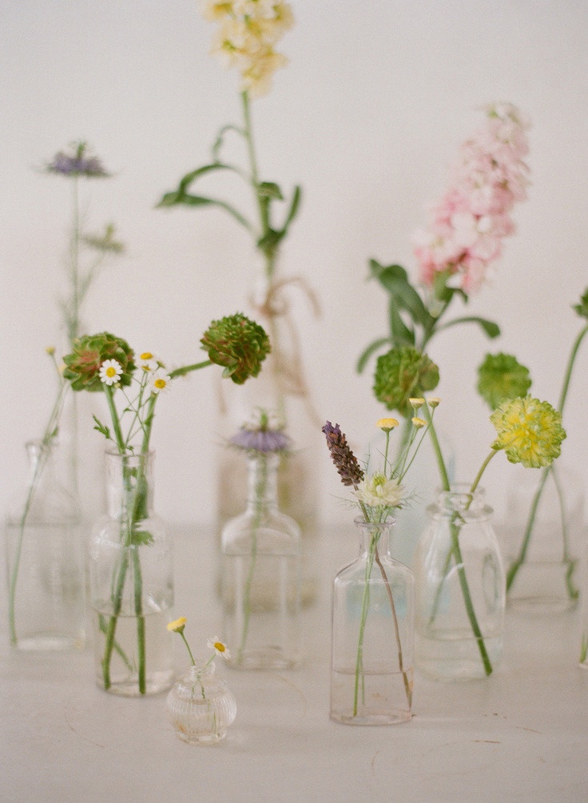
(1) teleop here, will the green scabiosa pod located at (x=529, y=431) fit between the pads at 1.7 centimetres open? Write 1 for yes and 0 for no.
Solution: 0
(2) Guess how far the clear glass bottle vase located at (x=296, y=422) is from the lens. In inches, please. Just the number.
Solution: 36.5
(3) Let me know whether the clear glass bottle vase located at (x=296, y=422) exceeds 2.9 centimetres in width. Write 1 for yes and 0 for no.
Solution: 1
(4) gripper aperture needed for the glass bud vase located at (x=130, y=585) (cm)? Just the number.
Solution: 4.5
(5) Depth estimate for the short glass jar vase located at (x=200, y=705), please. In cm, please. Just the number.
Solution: 71.2
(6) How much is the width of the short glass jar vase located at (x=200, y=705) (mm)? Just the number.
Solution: 36
